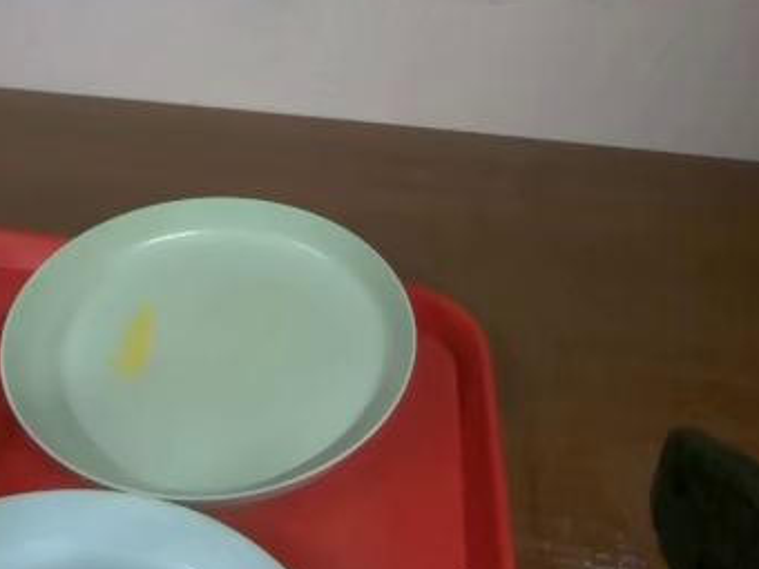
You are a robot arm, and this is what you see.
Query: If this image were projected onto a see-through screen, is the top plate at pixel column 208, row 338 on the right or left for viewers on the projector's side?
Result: left
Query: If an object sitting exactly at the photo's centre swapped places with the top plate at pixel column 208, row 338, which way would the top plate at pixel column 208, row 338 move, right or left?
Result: right
